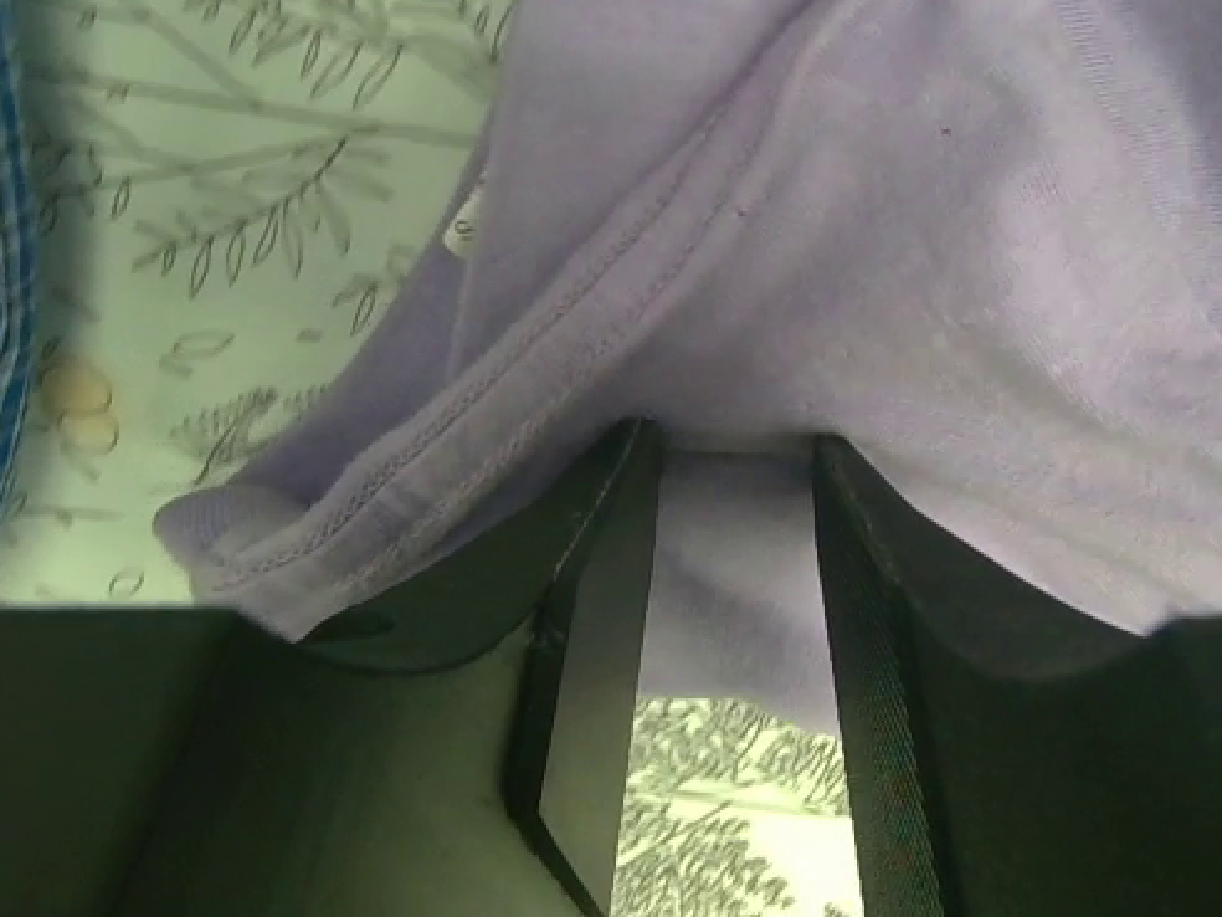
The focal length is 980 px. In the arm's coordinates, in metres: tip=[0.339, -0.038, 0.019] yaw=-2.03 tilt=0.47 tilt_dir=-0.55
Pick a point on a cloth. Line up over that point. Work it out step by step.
Cloth: at (1034, 110)
Going straight down, the gripper lands at: (726, 449)
Gap right in the picture ≈ 0.039 m
Gap up in the picture ≈ 0.052 m
Picture right, in the arm's axes = (cos(yaw), sin(yaw)) = (cos(-2.03), sin(-2.03)) = (-0.443, -0.896)
Picture up, in the arm's axes = (-sin(yaw), cos(yaw)) = (0.896, -0.443)
Move = gap right × picture right + gap up × picture up = 0.039 × (-0.443, -0.896) + 0.052 × (0.896, -0.443) = (0.029, -0.058) m
New position = tip + move = (0.339, -0.038) + (0.029, -0.058) = (0.368, -0.096) m
Length of the move = √(0.029² + (-0.058)²) = 0.065 m
Already lined up (within 0.02 m)? 0.065 ≥ 0.02, so no
